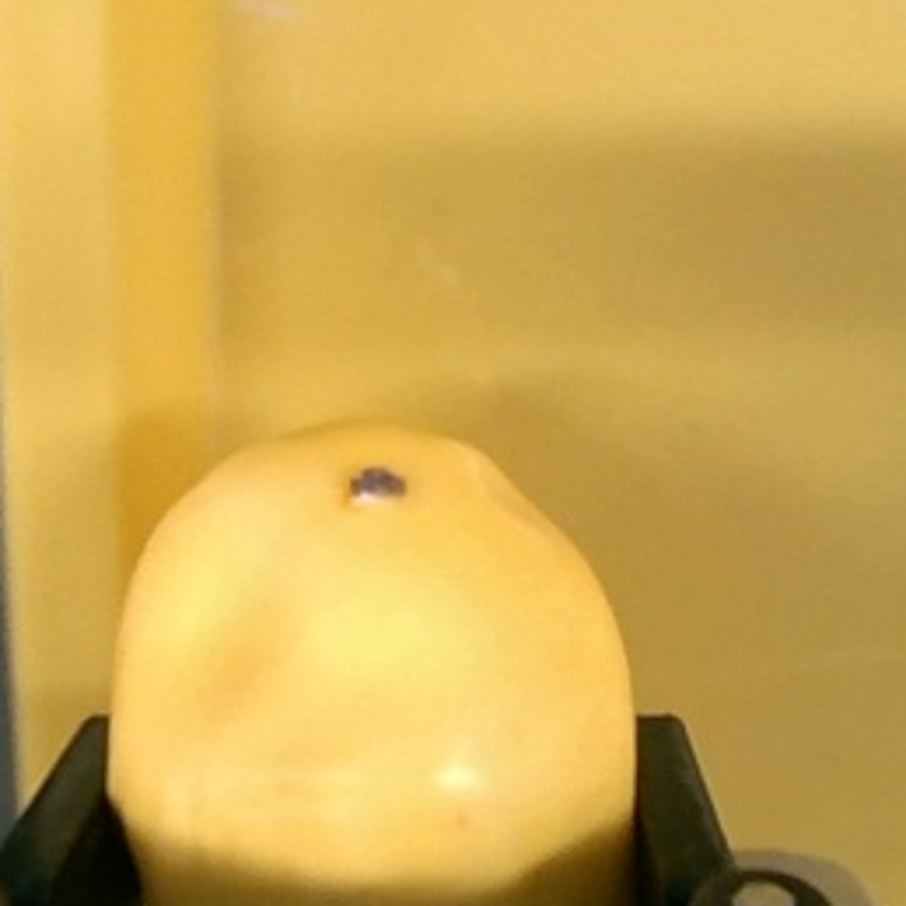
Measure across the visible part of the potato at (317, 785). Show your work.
True size ≈ 5.4 cm
Endpoints: (111, 780), (636, 794)
Apparent size = √((636 - 111)² + (794 - 780)²) = 525 px
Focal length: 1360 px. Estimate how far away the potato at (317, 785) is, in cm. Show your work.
Depth = focal length × true size / apparent size = 1360 × 5.4 / 525 = 14.0 cm
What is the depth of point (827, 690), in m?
0.221
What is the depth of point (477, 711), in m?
0.132
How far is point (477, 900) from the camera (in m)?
0.131
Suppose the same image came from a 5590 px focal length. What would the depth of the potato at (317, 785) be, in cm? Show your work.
Depth = focal length × true size / apparent size = 5590 × 5.4 / 525 = 57.5 cm
